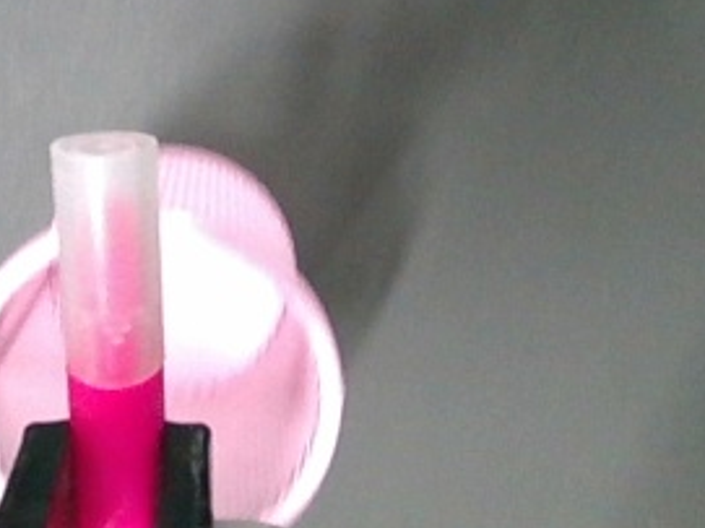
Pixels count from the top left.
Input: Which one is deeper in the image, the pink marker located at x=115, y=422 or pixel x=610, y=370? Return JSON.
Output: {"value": "pixel x=610, y=370"}
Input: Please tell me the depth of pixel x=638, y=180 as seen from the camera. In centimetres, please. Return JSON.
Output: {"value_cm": 33.4}
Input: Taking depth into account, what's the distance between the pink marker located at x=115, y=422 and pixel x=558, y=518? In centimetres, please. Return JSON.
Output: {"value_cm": 24.1}
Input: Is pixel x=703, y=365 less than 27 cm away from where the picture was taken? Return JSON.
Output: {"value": false}
